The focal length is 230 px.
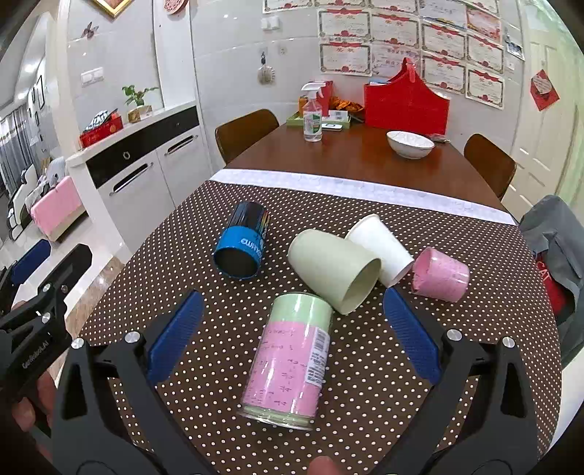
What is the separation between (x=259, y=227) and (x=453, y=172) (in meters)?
0.64

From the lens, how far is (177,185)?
4.334 feet

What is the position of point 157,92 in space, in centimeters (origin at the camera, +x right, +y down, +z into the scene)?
(-103.2, -101.2, 125.7)

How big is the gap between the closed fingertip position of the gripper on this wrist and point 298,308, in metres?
0.09

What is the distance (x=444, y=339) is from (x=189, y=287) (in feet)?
1.09

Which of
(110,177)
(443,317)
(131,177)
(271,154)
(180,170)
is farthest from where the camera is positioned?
(180,170)

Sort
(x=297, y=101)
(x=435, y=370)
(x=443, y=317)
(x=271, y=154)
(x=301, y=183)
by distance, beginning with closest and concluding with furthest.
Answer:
1. (x=435, y=370)
2. (x=443, y=317)
3. (x=301, y=183)
4. (x=271, y=154)
5. (x=297, y=101)

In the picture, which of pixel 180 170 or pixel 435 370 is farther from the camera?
pixel 180 170

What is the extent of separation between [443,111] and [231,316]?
3.744 ft

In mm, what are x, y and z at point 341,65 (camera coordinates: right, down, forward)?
(260, -860, 959)

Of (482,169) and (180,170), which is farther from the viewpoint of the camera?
(180,170)

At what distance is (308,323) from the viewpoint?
0.20m

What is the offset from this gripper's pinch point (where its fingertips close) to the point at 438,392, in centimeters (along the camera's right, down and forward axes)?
(3.9, 1.0, -8.9)

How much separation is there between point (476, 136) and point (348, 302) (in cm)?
113.3

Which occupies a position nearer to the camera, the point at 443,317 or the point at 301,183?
the point at 443,317

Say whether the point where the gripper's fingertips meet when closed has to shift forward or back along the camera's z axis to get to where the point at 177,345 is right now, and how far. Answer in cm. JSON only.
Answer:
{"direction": "back", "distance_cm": 5.1}

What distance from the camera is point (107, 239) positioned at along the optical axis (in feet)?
3.62

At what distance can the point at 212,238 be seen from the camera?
395mm

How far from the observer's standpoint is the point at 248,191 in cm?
51.7

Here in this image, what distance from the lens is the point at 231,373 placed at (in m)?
0.21

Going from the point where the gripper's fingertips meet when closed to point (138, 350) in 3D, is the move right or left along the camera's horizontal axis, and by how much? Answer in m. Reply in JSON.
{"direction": "left", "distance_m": 0.058}

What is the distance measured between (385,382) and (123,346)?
24.9cm

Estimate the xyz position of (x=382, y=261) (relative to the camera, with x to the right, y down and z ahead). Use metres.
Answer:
(0.115, 0.045, 0.270)

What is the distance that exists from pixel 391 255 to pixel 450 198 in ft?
1.11

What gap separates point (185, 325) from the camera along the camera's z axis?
0.289 feet

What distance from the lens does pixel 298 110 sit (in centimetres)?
119.6

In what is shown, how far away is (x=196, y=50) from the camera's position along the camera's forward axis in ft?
3.47
